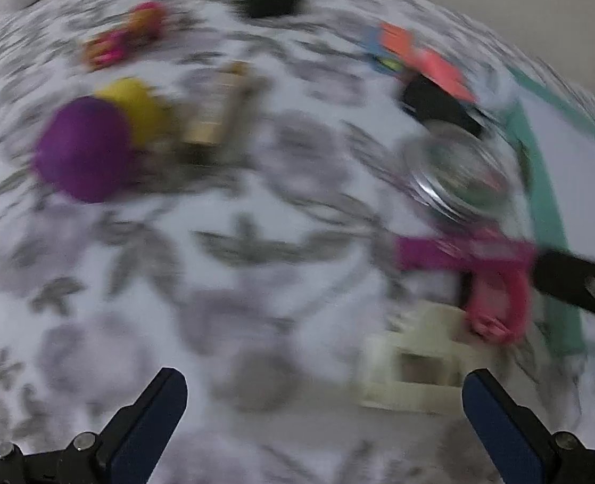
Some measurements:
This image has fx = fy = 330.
From the viewpoint of this photo, the point at (127, 215) is 6.6 inches away.
From the viewpoint of this photo, the point at (158, 426) is 3.2 inches away.
From the viewpoint of this photo, the point at (360, 31) is 11.0 inches away.
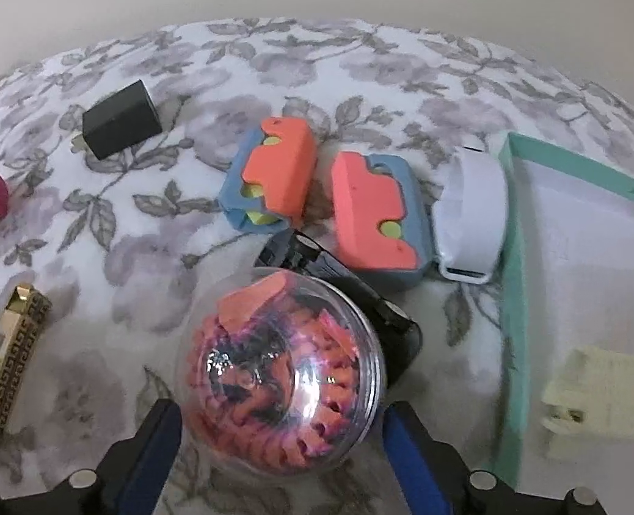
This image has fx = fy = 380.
From the viewpoint of this photo, the point at (530, 511) is 2.4 inches away.
From the viewpoint of this photo, the point at (278, 167) is 7.1 inches away.
From the viewpoint of this photo, the point at (199, 68) is 11.2 inches away.
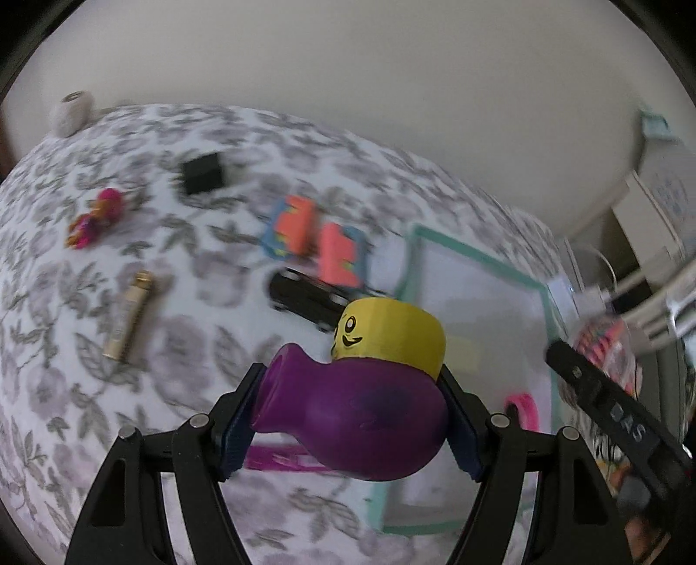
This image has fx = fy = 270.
From the viewpoint of this photo, the point at (224, 359) is 7.6 inches away.
From the viewpoint of this photo, the point at (261, 118) is 13.4 inches away.
From the viewpoint of this photo, the point at (492, 398) is 9.5 inches away.
